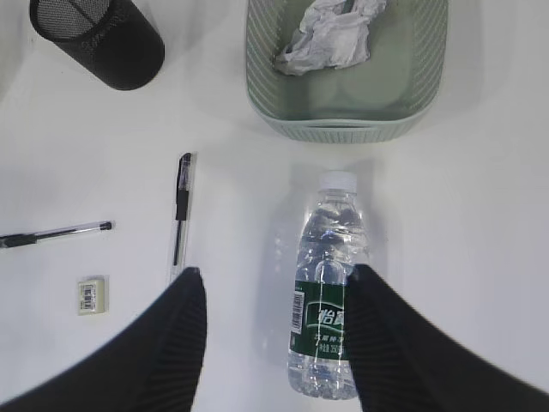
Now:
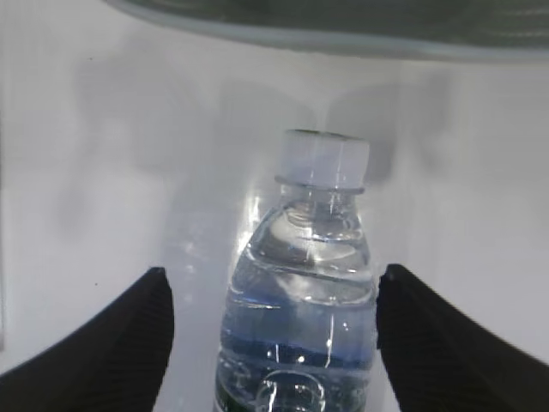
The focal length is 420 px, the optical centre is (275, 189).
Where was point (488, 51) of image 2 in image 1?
[409, 141]
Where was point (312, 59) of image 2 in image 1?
[332, 151]
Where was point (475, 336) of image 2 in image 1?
on the gripper
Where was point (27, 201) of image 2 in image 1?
[200, 224]
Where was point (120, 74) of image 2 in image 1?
[248, 163]
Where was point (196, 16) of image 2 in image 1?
[282, 138]
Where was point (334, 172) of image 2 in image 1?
[342, 183]
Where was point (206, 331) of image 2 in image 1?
[287, 287]
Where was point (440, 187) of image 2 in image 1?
[398, 202]
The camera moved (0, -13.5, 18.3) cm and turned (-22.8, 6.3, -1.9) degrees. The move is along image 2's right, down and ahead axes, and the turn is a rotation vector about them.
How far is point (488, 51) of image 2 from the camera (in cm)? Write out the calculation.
Match in image 1: (409, 141)
Lens distortion: small
Without the rotation = (409, 141) rotated by (22.8, -6.3, 1.9) degrees = (378, -38)
Disparity in x = 378 − 488 = -110 px
Pixels from centre = 378 − 275 = 103 px
Depth = (focal length × move right − pixels from centre × move ahead) / disparity = (420 × 0 − 103 × 18.3) / (-110) = (0 − 1884.9) / (-110) = -1884.9 / (-110) = 17.1 cm
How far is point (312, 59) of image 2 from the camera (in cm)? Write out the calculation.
Match in image 1: (332, 151)
Lens distortion: small
Without the rotation = (332, 151) rotated by (22.8, -6.3, 1.9) degrees = (293, -31)
Disparity in y = -31 − 59 = -90 px
Pixels from centre = -31 − 189 = -220 px
Depth = (focal length × move down − pixels from centre × move ahead) / disparity = (420 × (-13.5) − (-220) × 18.3) / (-90) = (-5670 − (-4026)) / (-90) = -1644 / (-90) = 18.3 cm
